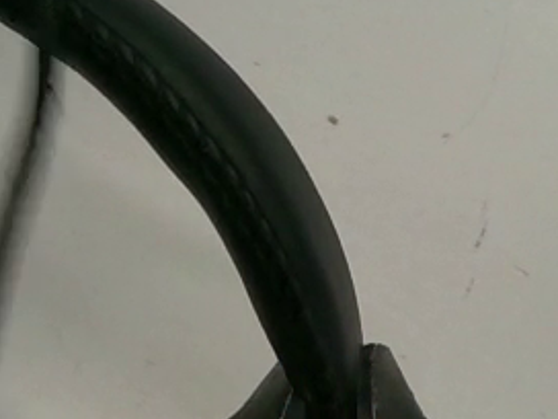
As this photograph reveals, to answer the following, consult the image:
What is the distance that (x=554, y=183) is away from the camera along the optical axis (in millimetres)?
506

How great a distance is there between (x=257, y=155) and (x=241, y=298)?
31.7cm

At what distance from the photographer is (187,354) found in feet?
1.319

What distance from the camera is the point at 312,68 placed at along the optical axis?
500 millimetres

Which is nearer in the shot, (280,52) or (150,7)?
(150,7)

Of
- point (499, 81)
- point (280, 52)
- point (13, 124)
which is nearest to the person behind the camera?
point (13, 124)

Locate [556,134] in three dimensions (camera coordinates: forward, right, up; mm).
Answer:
(525, 186, 50)

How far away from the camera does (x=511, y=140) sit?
0.513 m

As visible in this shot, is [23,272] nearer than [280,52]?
Yes

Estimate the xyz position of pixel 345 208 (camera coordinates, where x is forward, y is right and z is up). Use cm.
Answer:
(46.1, 3.9, 0.0)

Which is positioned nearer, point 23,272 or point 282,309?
point 282,309

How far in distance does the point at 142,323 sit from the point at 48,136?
113 millimetres

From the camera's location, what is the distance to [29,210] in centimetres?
41.8

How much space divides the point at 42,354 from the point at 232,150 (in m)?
0.307

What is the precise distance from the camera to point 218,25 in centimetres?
49.7

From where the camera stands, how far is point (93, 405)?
1.251 feet

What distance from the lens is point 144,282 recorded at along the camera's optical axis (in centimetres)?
41.4

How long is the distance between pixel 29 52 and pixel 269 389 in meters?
0.377

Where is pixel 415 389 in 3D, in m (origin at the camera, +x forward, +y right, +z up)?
(0.421, 0.073, -0.096)

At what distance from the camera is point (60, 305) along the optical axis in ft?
1.311

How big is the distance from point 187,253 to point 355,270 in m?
0.092

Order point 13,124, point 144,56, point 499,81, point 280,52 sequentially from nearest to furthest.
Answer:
point 144,56 < point 13,124 < point 280,52 < point 499,81

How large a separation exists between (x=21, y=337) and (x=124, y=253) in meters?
0.064
